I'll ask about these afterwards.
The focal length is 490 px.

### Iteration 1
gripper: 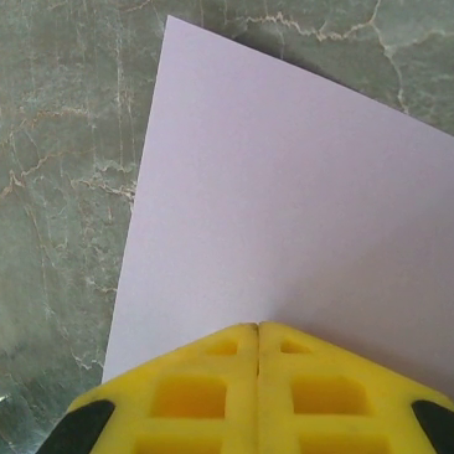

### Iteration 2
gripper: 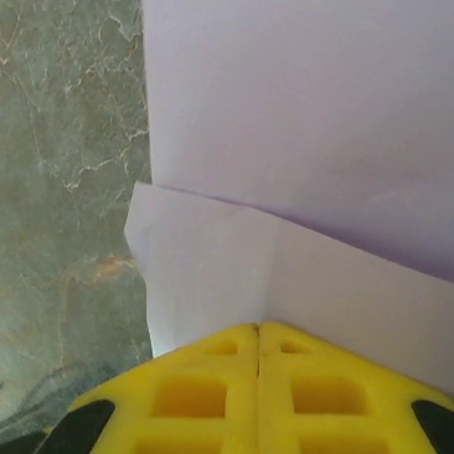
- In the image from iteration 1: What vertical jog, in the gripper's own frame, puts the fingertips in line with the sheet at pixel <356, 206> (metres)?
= up 0.032
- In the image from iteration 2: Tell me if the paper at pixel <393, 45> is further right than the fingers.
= Yes
